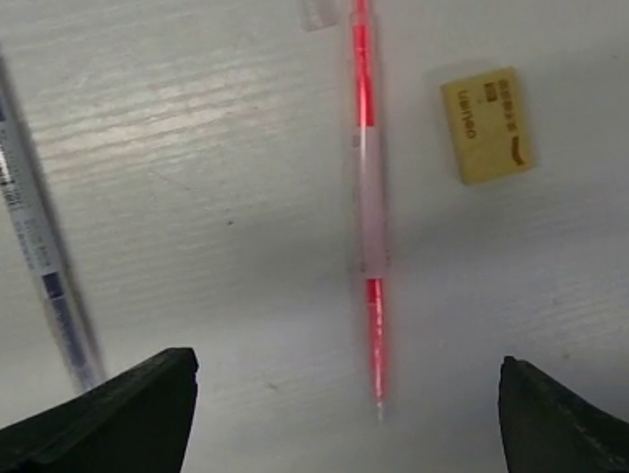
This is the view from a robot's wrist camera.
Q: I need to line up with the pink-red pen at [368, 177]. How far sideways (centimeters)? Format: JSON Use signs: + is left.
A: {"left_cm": -0.5}
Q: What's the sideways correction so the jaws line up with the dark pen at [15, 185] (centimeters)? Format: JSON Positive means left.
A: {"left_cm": 10.7}
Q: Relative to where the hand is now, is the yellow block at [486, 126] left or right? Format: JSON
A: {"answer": "right"}
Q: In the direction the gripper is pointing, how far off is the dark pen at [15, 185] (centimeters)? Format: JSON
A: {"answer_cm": 7.4}
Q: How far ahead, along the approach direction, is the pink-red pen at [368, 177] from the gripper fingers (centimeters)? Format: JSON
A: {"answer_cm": 8.2}
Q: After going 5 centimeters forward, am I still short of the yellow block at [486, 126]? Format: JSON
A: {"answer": true}
